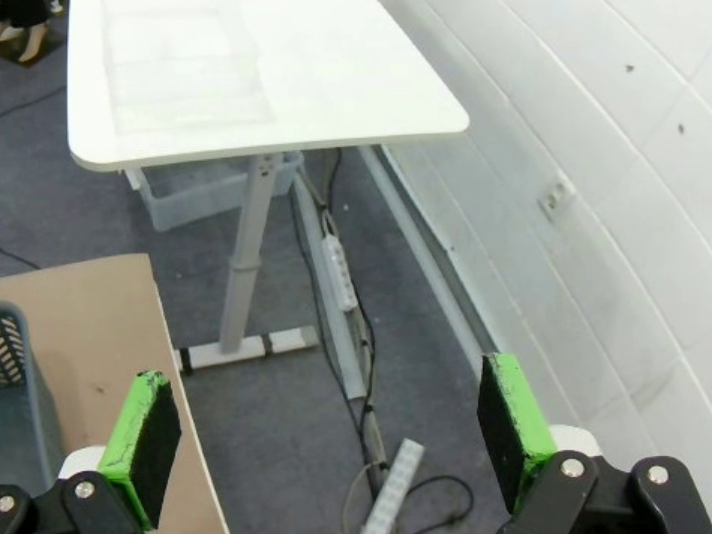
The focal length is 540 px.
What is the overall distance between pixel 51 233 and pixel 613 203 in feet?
5.154

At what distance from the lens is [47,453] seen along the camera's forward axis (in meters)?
0.302

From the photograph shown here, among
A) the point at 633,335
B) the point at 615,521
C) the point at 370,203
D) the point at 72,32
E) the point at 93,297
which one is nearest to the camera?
the point at 615,521

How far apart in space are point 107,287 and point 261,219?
506mm

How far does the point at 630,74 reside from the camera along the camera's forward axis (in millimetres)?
1022

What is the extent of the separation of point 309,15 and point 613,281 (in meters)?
0.874

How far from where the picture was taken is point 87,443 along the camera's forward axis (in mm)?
421

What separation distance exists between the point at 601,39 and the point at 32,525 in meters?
1.278

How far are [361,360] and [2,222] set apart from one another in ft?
3.967

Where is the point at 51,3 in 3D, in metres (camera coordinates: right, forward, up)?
(-1.405, 2.070, 1.218)

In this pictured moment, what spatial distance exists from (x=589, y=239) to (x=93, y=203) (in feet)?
4.825

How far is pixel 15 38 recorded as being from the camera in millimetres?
2013

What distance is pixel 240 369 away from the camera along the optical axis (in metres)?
1.449

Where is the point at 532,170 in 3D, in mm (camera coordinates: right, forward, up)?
(459, 1362, 249)

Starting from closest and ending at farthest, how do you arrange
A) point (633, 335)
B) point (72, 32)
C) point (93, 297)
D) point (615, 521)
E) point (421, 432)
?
point (615, 521) → point (93, 297) → point (72, 32) → point (633, 335) → point (421, 432)

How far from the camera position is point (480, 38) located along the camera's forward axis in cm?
143.1

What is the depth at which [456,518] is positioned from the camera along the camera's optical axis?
1.353m

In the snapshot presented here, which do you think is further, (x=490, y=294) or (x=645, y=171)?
(x=490, y=294)

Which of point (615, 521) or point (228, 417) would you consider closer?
point (615, 521)

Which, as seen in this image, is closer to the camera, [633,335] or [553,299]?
[633,335]

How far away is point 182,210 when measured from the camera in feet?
5.323

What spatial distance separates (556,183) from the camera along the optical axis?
51.09 inches

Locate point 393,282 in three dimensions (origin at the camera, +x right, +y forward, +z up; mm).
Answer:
(120, 1755, -50)
